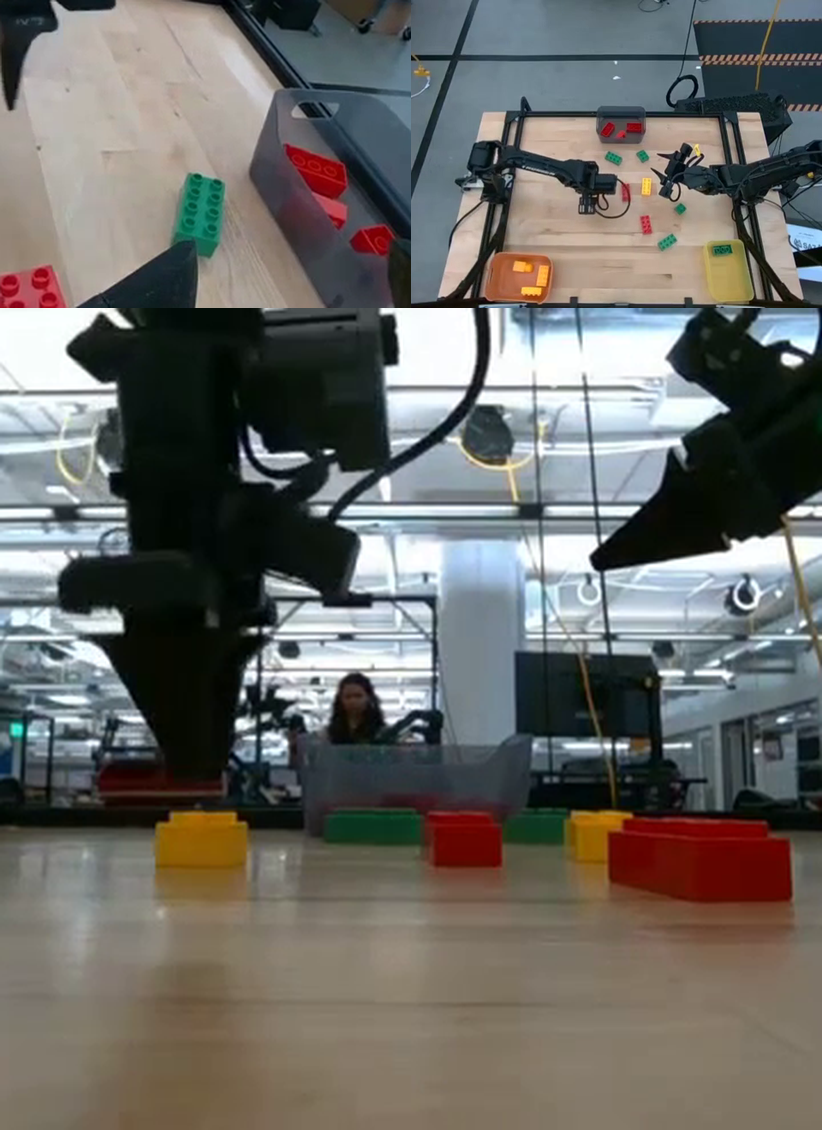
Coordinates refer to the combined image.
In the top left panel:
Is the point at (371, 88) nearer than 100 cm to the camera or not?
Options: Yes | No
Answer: No
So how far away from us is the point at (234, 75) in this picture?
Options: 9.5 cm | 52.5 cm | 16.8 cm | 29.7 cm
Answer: 52.5 cm
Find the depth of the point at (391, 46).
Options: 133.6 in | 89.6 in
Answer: 133.6 in
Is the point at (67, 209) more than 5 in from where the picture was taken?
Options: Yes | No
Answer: Yes
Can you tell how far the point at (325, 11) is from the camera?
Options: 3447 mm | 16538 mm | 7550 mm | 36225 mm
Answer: 3447 mm
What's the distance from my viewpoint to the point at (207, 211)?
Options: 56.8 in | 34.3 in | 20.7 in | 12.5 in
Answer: 12.5 in
